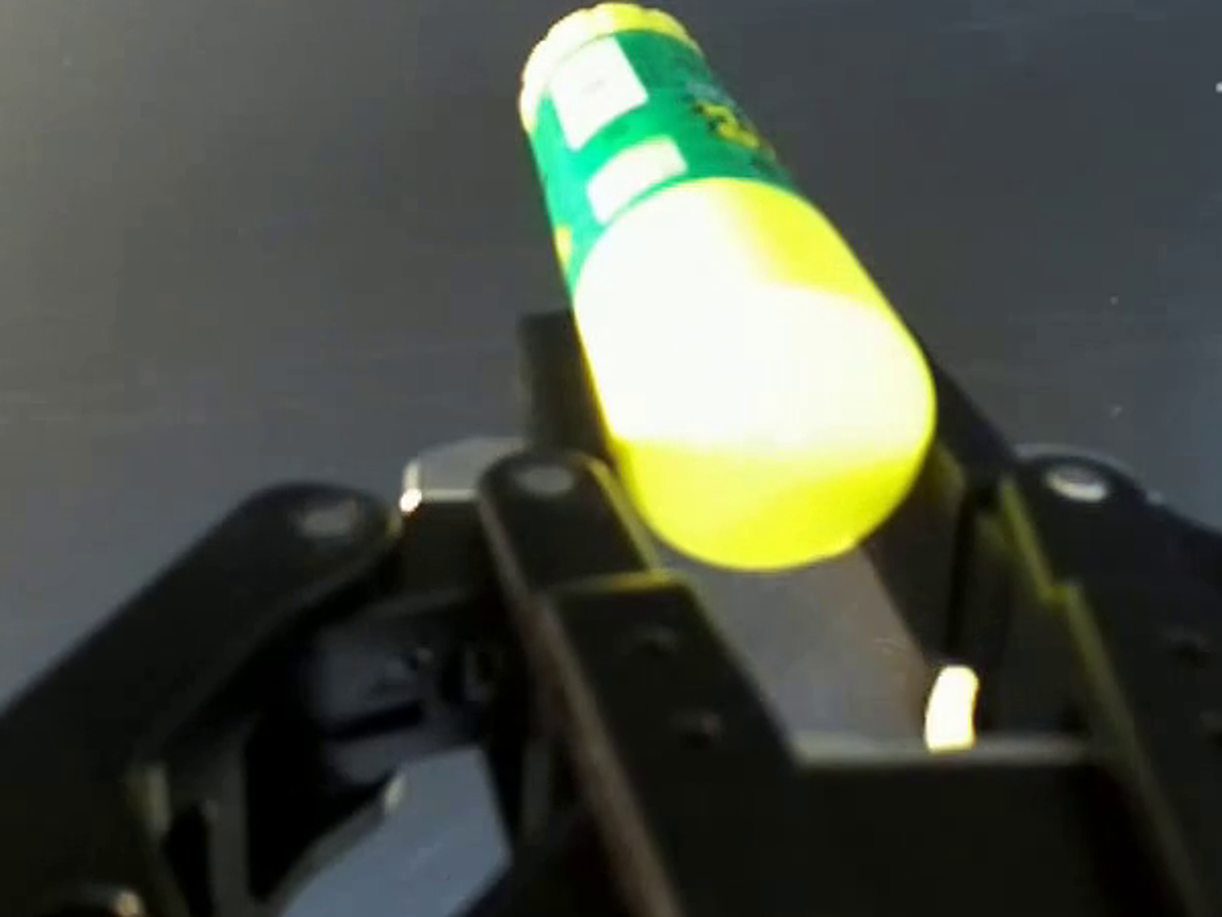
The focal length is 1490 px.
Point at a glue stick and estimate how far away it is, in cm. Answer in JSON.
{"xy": [726, 286], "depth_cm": 13.5}
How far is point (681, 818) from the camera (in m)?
0.08
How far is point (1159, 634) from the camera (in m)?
0.10
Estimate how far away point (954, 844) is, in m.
0.09
